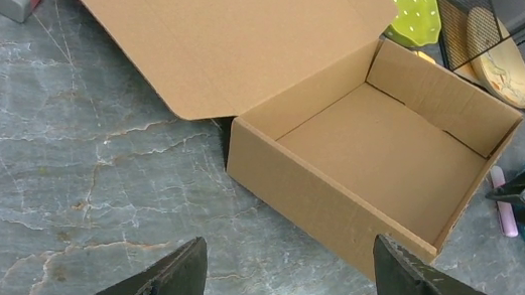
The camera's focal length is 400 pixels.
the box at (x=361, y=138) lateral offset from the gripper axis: Right 0.076 m
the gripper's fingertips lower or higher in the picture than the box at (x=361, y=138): Lower
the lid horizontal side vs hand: Left
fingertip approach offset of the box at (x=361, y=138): 0.241 m
